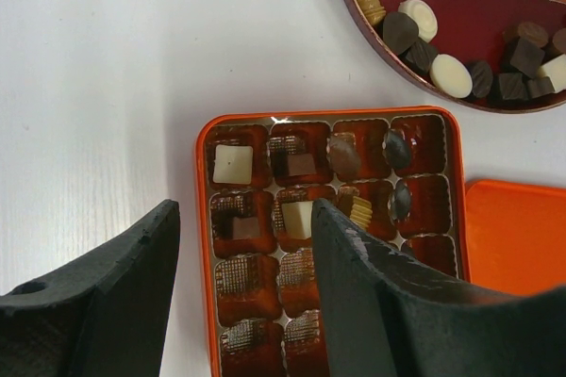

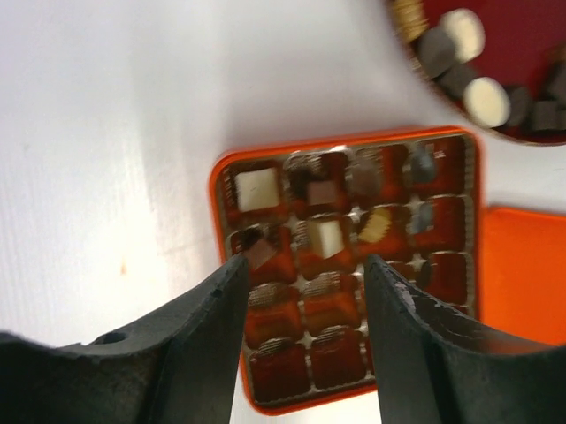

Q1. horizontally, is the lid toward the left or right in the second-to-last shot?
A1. right

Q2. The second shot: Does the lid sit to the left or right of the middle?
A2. right

